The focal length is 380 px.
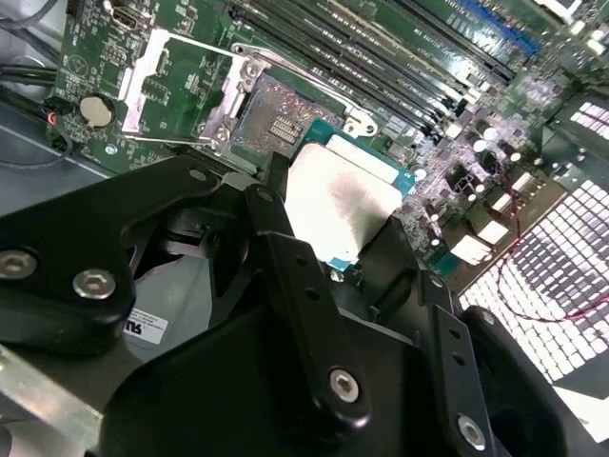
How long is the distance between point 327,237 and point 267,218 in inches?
2.30

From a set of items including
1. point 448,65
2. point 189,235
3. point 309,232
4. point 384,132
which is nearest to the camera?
point 189,235

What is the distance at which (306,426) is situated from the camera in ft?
0.197

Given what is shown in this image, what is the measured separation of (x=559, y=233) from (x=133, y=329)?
244 mm

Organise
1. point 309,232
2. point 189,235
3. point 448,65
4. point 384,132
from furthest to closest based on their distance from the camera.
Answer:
point 384,132 → point 448,65 → point 309,232 → point 189,235

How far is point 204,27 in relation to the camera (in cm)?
21.9

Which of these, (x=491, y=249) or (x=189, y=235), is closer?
(x=189, y=235)

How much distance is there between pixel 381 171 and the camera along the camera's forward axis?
14.7 cm

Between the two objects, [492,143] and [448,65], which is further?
[492,143]

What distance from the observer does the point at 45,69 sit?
0.247 m

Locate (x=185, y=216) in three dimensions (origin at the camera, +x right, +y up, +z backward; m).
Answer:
(-0.032, 0.002, -0.103)

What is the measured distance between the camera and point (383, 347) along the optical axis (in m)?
0.087

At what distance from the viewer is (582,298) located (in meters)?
0.188

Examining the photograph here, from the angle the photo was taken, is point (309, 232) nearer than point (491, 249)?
Yes

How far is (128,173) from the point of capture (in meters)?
0.094

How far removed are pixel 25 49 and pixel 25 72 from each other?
0.015 meters

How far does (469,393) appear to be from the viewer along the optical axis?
0.255 feet

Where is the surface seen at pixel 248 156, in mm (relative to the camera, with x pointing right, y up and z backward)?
(-37, 47, -260)

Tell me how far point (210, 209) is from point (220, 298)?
25 millimetres

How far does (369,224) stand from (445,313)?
0.194 feet

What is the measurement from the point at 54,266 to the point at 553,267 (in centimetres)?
23.8

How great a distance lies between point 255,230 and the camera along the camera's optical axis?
9.7 cm

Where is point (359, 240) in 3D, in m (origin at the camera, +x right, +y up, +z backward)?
(0.023, -0.006, -0.158)
